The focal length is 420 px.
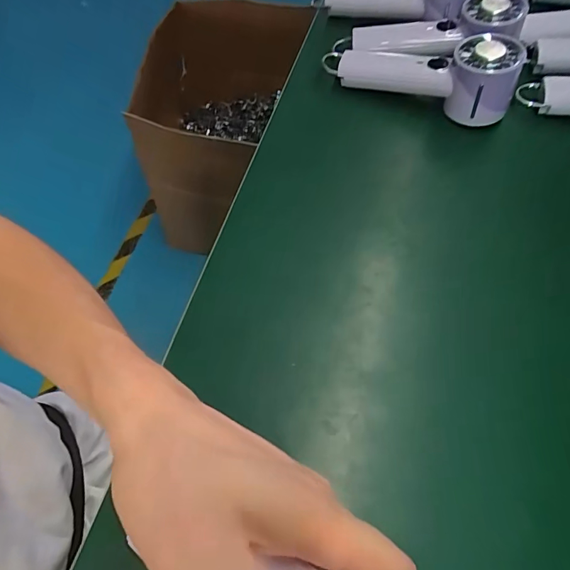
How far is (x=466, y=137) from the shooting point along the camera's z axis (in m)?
0.494

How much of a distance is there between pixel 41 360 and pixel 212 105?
1.142 meters

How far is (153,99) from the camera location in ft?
4.193

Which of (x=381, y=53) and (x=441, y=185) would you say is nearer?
(x=381, y=53)

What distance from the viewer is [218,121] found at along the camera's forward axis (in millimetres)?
1201

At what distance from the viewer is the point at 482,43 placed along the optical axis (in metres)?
0.416

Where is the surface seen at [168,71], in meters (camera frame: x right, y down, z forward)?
(-0.328, -0.601, 1.193)

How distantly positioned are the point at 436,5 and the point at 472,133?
0.149 metres

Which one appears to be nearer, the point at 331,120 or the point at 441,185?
the point at 331,120

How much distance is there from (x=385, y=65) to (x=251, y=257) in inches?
13.67

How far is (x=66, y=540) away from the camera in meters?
0.309

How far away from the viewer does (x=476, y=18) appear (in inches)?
17.87

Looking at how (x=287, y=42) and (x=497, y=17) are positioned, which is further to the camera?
(x=287, y=42)

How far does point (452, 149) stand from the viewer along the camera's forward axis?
0.508 metres

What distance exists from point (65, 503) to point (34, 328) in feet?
0.512

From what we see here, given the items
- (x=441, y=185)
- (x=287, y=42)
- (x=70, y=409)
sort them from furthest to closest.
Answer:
1. (x=287, y=42)
2. (x=441, y=185)
3. (x=70, y=409)

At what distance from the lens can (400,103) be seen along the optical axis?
0.474 metres

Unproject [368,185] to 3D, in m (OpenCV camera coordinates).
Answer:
(0.112, -0.133, 0.564)

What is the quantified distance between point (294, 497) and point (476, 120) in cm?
42.5

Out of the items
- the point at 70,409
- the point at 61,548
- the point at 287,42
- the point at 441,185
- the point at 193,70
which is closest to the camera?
the point at 61,548

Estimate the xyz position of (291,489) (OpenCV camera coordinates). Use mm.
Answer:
(2, 76, 157)

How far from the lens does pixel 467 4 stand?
464 mm

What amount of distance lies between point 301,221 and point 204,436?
0.485 metres
